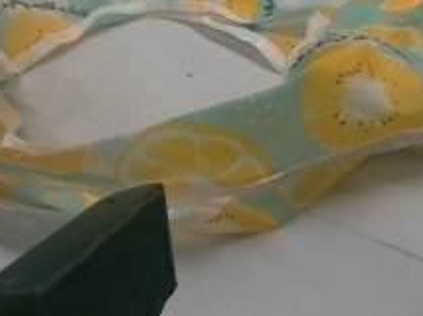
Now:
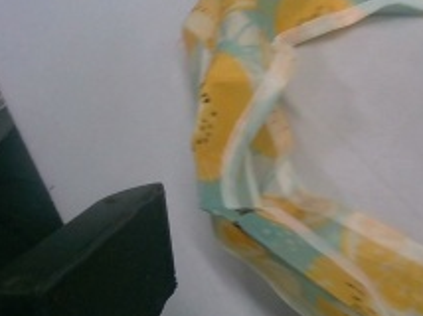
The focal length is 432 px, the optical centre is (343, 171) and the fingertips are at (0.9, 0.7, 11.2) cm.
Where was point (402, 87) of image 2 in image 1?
[121, 67]
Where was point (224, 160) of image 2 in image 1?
out of view
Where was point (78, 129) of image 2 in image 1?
out of view
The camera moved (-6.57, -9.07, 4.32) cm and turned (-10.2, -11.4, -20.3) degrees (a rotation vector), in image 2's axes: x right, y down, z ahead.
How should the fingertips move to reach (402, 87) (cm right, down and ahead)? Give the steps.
Match in image 1: (121, 67)
Lens distortion: small
Corrected for the turn = (121, 67) rotated by (10.2, 11.4, 20.3) degrees = (269, -65)
Shift in y = -65 − 87 = -152 px
Pixels from centre = -65 − 171 = -236 px
Depth = (focal length × move down − pixels from centre × move ahead) / shift = (432 × (-9.07) − (-236) × 4.32) / (-152) = (-3918.24 − (-1019.52)) / (-152) = -2898.72 / (-152) = 19.1 cm
Right of the camera = (x − centre x) × depth / focal length = (402 − 343) × 19.1 / 432 = 2.6 cm
Down from the camera = (y − centre y) × depth / focal length = (87 − 171) × 19.1 / 432 = -3.7 cm
From the fingertips = (right, down, depth) − fingertips = (2.6, -3.7, 19.1) − (0.9, 0.7, 11.2) = (1.7, -4.4, 7.9) cm
If I closed now, would that point be between the fingertips? no
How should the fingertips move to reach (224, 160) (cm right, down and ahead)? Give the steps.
Match in image 1: out of view, so can't triangulate
Depth ≈ 13.8 cm
Right of the camera = (x − centre x) × depth / focal length = (224 − 343) × 13.8 / 432 = -3.8 cm
Down from the camera = (y − centre y) × depth / focal length = (160 − 171) × 13.8 / 432 = -0.4 cm
From the fingertips = (right, down, depth) − fingertips = (-3.8, -0.4, 13.8) − (0.9, 0.7, 11.2) = (-4.7, -1.1, 2.6) cm
If I closed now, would that point be between the fingertips? no
